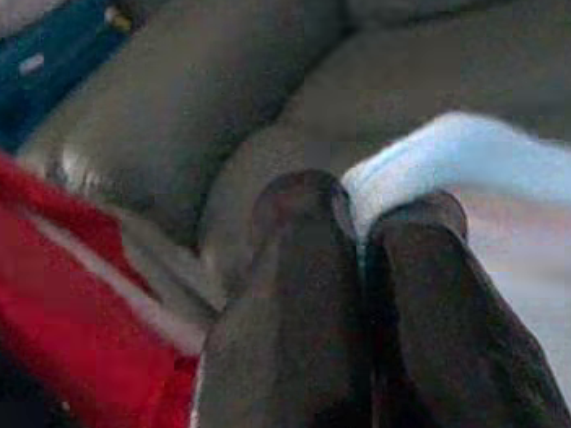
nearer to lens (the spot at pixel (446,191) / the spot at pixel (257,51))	the spot at pixel (446,191)
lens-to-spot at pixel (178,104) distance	85.8 centimetres
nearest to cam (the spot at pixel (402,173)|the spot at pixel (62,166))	the spot at pixel (402,173)
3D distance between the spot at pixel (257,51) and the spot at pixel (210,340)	87.5 centimetres
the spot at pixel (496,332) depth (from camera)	6.5 centimetres
